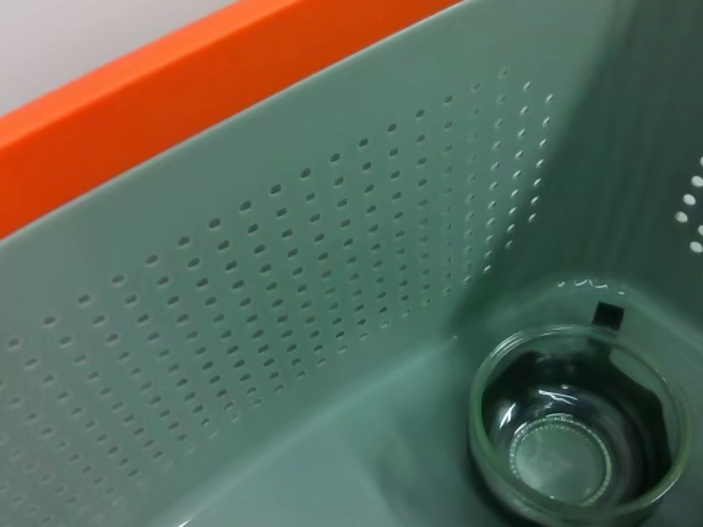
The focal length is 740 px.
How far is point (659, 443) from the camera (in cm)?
27.4
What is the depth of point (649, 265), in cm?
32.3
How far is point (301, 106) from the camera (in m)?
0.196
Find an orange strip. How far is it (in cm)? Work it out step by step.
Position in the image: (148, 106)
Endpoints: (168, 34), (215, 123)
Span in the image = √((215 − 168)² + (123 − 34)²) = 101 px
Actual span ≈ 2.3 cm
Depth = focal length × actual span ÷ span in the image = 740 × 2.3 ÷ 101 = 16.9 cm
